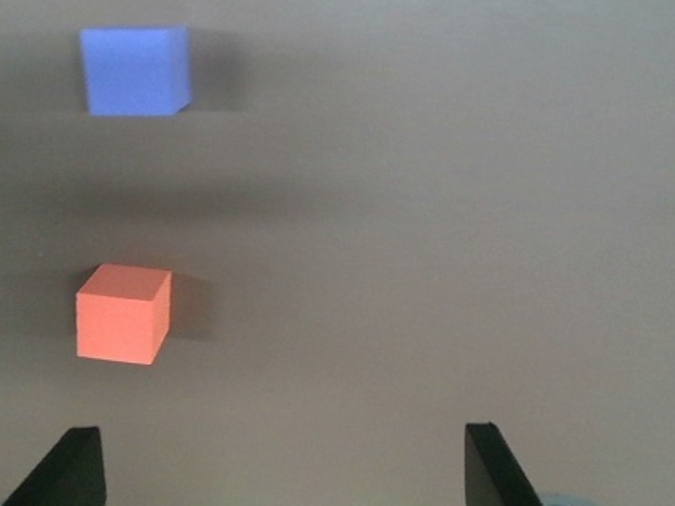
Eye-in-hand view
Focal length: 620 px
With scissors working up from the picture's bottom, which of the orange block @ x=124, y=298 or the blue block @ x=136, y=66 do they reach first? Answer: the orange block
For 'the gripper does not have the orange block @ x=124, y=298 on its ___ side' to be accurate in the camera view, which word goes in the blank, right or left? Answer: right
